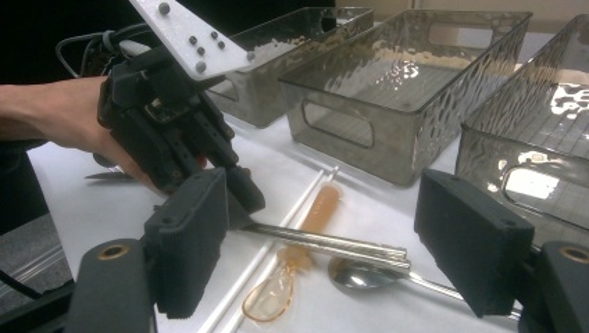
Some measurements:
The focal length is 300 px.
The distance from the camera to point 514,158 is 18 cm.
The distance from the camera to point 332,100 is 26 cm.
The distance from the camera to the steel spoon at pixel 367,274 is 20 cm.
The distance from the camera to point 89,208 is 32 cm.
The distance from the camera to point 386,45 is 43 cm.
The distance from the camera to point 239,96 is 38 cm.
